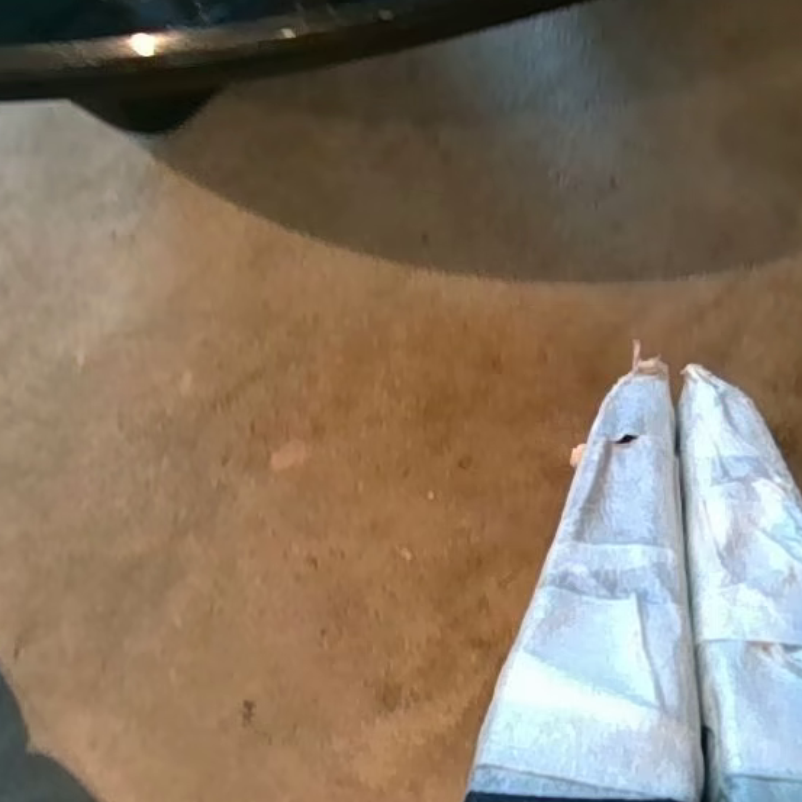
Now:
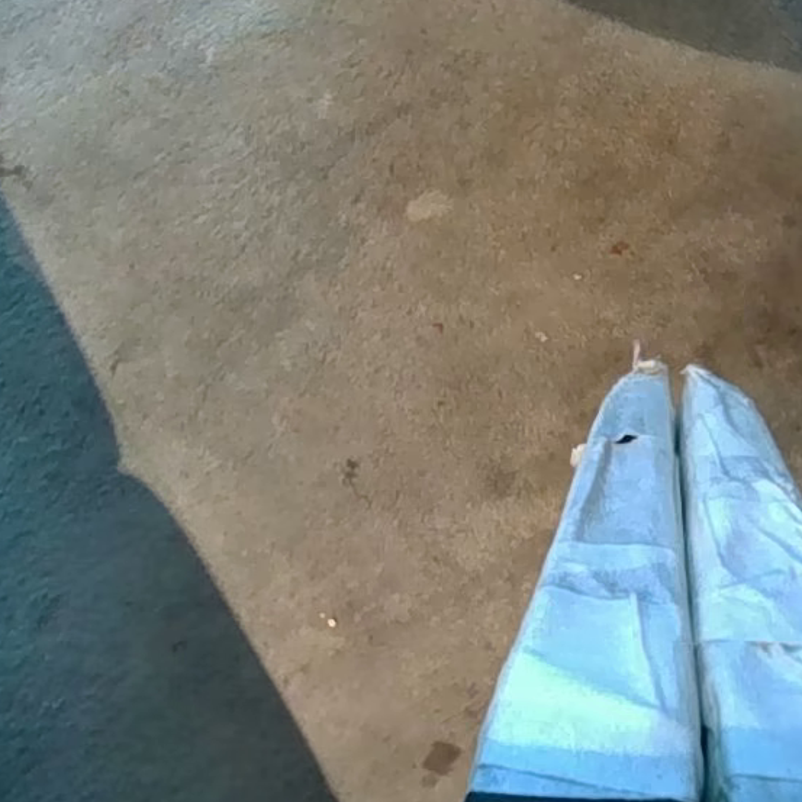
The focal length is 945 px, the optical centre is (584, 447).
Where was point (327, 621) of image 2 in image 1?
out of view
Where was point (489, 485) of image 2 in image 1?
[379, 701]
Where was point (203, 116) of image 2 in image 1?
[79, 411]
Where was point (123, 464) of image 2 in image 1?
[32, 744]
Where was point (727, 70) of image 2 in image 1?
[533, 294]
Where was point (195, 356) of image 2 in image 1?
[91, 628]
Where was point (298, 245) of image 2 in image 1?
[176, 511]
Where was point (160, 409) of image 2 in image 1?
[63, 685]
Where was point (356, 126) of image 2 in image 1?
[216, 397]
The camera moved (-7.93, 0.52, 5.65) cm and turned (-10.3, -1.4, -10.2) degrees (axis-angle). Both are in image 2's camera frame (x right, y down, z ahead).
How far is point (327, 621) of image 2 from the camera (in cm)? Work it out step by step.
Match in image 1: out of view, so can't triangulate
Estimated depth ≈ 60.4 cm
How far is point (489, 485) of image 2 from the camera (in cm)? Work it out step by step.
Match in image 1: (379, 701)
Lens distortion: small
Corrected for the turn = (379, 701) rotated by (10.3, 1.4, 10.2) degrees = (383, 489)
Disparity in x = 383 − 489 = -106 px
Pixels from centre = 383 − 584 = -201 px
Depth = (focal length × move right − pixels from centre × move ahead) / disparity = (945 × (-7.93) − (-201) × 5.65) / (-106) = (-7493.85 − (-1135.65)) / (-106) = -6358.2 / (-106) = 60.0 cm
